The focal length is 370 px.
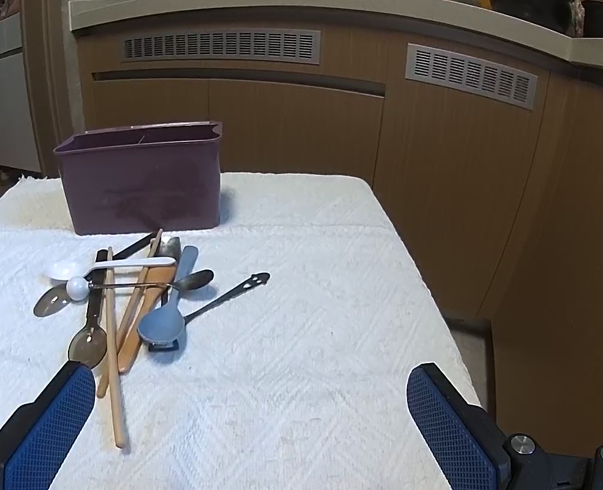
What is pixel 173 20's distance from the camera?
798 millimetres

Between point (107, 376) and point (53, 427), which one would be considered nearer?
point (53, 427)

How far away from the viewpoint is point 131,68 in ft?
2.975

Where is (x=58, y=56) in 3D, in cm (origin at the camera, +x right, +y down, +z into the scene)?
(-72.8, -59.9, 85.4)

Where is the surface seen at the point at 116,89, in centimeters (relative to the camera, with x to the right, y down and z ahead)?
(-54.6, -48.4, 95.6)

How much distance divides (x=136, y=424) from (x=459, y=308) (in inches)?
37.16

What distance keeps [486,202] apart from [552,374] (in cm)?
41.4

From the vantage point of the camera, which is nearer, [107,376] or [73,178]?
[107,376]

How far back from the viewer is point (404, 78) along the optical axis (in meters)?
0.726

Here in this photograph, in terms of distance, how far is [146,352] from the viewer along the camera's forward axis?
0.255 meters

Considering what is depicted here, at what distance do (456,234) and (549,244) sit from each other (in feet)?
0.794

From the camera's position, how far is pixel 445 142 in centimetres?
76.5

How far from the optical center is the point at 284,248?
39.3cm

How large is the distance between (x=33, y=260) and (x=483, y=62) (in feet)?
2.807

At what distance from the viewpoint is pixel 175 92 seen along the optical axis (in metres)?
0.907

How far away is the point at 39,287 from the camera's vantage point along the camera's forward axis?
297 mm
